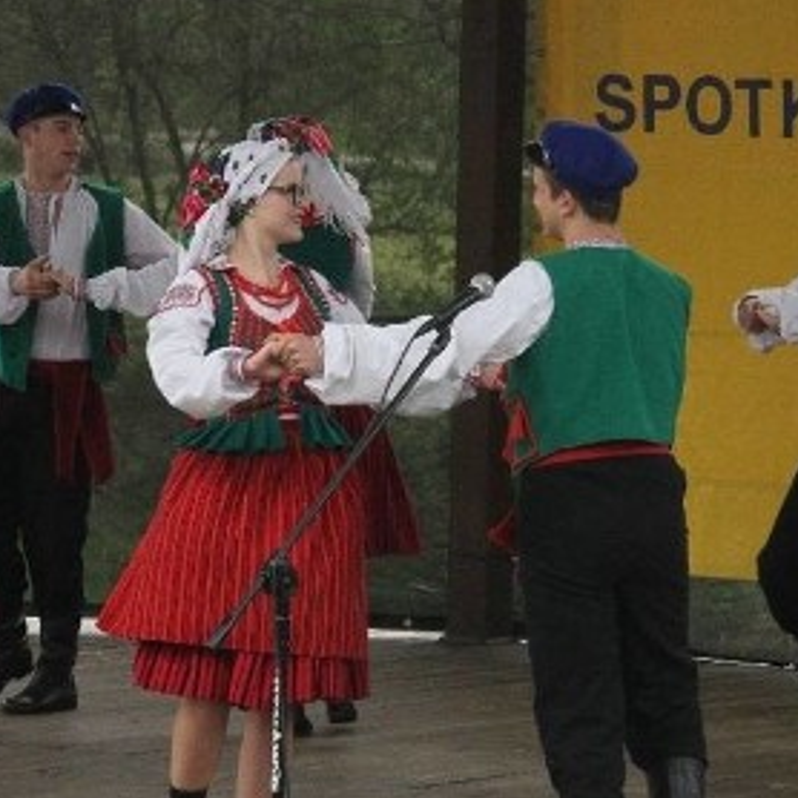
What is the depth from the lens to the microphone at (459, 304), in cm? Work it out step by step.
Edge pixels: (421, 334), (487, 272)
Real size across the view ≈ 13.9 cm
Size in pixels = √((487 - 421)² + (334 - 272)²) = 91 px
Focal length ≈ 5490 px
Distance = focal length × real size / size in pixels = 5490 × 13.9 / 91 = 838.6 cm
